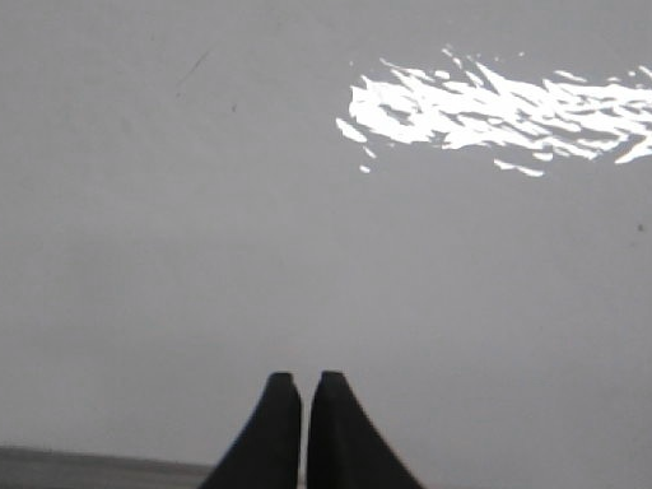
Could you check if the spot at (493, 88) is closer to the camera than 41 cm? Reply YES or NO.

YES

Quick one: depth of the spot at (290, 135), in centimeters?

21.3 cm

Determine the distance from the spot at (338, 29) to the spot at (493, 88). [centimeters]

5.8 cm

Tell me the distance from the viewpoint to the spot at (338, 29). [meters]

0.221 m

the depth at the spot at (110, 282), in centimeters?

20.1 cm

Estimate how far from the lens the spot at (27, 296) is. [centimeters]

19.9 cm

